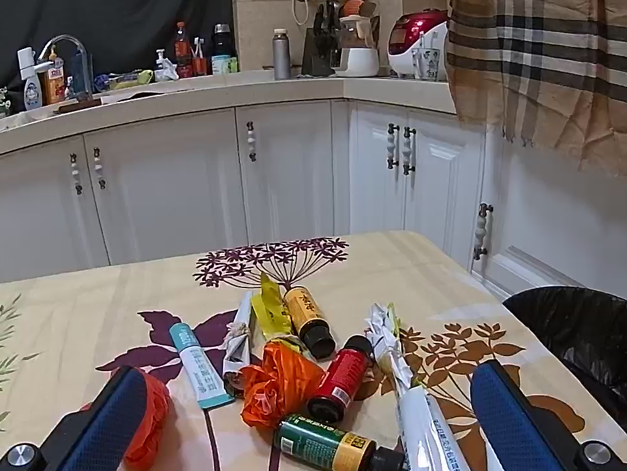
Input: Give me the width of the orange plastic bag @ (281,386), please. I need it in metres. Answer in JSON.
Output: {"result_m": 0.042}
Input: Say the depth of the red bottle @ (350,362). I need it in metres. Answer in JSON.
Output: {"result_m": 0.254}
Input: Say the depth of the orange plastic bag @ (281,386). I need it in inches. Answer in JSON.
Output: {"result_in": 8.8}
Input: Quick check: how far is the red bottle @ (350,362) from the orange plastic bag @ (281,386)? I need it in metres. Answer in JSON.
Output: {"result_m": 0.052}
